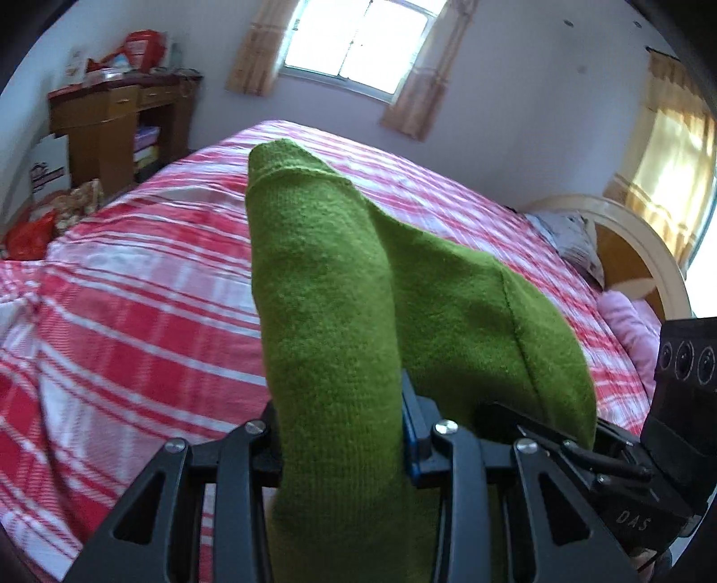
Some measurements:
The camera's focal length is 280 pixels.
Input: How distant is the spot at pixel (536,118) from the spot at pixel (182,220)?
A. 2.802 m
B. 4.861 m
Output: A.
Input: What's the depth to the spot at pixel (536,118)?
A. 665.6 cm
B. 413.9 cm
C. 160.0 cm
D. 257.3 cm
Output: C.
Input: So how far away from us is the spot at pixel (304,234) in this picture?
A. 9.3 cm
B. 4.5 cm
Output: A.
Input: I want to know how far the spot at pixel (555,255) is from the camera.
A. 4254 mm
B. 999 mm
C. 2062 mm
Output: B.
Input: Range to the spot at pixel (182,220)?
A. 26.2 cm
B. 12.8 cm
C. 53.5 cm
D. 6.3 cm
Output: A.
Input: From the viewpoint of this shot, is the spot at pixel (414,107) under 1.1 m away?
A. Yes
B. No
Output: B.
